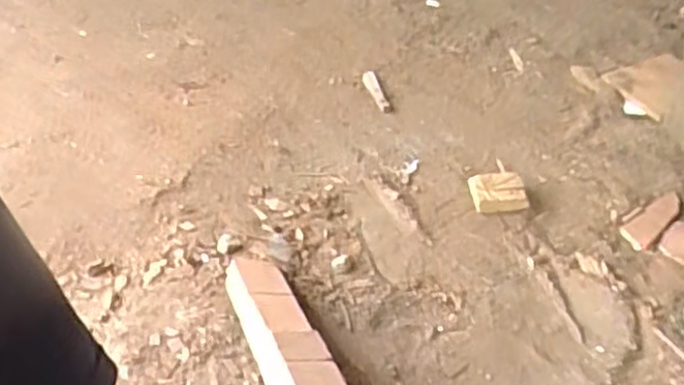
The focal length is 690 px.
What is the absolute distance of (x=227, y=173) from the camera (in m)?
0.923

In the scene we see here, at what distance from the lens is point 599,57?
109.7 centimetres

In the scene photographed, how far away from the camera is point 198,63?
1.193 m

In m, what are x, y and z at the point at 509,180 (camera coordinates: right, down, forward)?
(0.211, -0.015, 0.864)

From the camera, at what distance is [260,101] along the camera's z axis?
102.2cm

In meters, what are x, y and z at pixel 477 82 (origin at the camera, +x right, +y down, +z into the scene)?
(0.211, -0.171, 1.064)

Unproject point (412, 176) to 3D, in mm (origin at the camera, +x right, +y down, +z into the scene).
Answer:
(94, -21, 911)

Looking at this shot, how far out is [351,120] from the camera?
3.266 ft

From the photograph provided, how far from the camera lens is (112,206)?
2.910 feet

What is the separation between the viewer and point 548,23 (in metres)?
1.199

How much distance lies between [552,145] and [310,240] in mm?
365

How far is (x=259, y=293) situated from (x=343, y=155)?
0.313 m

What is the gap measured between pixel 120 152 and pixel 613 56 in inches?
30.47

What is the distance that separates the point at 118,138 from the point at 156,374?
0.418m

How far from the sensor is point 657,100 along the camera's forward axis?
97.3cm

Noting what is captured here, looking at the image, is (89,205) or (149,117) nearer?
(89,205)

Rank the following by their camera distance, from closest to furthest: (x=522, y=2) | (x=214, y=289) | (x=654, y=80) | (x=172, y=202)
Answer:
(x=214, y=289), (x=172, y=202), (x=654, y=80), (x=522, y=2)

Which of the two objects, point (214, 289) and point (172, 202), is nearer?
point (214, 289)

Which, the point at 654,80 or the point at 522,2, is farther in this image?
the point at 522,2

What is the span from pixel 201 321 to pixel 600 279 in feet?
1.452

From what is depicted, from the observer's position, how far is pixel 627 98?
100.3cm

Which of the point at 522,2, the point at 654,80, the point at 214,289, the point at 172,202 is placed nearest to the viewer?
the point at 214,289

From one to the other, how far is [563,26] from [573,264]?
21.10 inches
